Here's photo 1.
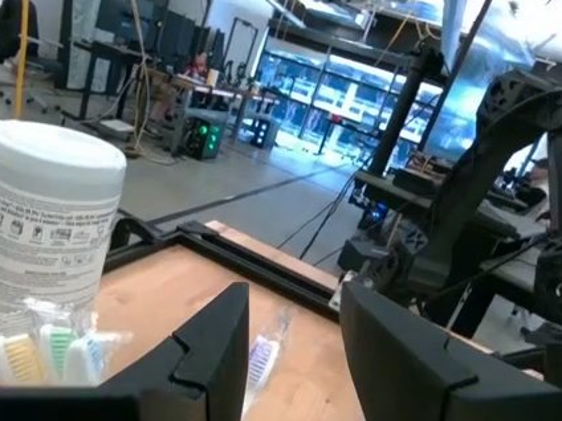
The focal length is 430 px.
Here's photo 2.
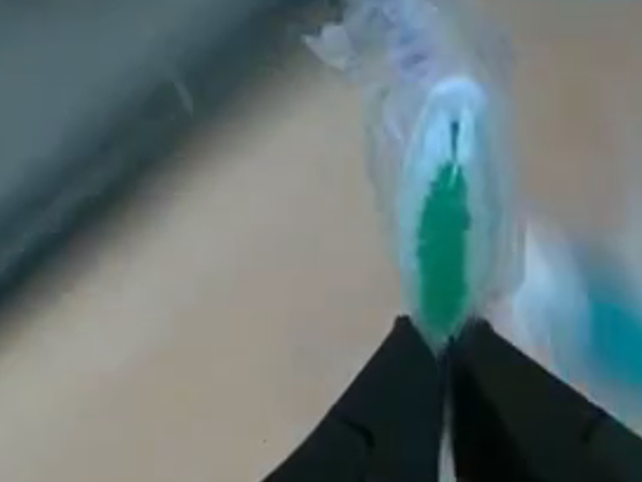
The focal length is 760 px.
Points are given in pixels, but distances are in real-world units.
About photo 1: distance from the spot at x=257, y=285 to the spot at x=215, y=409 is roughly 65 centimetres
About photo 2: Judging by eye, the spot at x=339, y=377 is 31 centimetres from the camera.
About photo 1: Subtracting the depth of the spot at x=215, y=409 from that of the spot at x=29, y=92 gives 470 centimetres.
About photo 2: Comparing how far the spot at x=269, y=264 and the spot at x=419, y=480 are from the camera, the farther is the spot at x=269, y=264.
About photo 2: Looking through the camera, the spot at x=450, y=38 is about 38 centimetres away.
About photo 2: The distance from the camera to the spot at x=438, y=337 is 10 centimetres.
